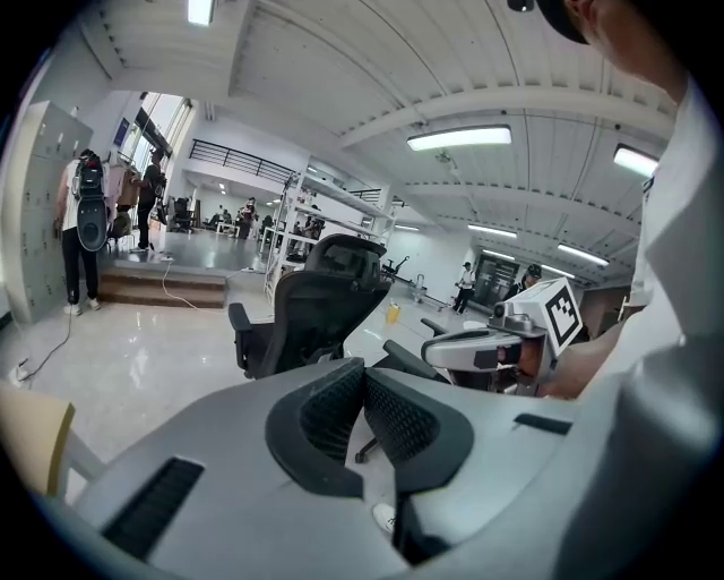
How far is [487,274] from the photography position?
4.67 m

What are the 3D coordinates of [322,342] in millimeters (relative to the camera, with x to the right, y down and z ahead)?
(-181, 260, 746)

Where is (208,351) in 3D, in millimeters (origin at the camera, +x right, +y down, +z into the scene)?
(-1296, 557, 1101)

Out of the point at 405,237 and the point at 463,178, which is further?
the point at 405,237

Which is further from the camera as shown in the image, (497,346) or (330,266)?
(330,266)

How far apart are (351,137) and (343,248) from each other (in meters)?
2.88

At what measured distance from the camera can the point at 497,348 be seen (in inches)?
5.42

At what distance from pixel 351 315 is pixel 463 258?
5.04 m

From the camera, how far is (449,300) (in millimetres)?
4793

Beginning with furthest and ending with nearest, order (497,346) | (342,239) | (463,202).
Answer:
(463,202) → (342,239) → (497,346)

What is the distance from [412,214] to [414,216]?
0.325 ft

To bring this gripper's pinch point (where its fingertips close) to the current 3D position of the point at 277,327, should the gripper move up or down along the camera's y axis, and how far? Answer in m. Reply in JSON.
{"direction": "down", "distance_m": 0.084}

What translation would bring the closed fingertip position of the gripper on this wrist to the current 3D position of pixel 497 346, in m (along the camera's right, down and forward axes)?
(0.124, 0.006, 0.028)

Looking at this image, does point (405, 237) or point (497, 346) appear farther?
point (405, 237)

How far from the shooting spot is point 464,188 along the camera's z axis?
2.91 metres

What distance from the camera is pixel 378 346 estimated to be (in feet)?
7.04

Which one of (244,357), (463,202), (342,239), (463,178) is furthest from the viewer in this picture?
(463,202)

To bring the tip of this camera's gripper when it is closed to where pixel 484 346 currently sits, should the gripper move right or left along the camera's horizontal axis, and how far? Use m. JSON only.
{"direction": "right", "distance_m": 0.111}

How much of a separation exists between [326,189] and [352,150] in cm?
109.8

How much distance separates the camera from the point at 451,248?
472.9cm

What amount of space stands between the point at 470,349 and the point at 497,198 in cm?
402.5

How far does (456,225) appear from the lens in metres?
4.61

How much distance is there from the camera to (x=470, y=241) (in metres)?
4.54

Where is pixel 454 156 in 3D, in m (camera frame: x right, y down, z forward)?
(1.504, -2.120, 2.227)

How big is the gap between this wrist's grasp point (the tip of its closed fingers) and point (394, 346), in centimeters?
58.2

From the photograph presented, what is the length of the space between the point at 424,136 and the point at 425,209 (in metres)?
3.14

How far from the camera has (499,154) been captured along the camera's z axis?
1717 mm
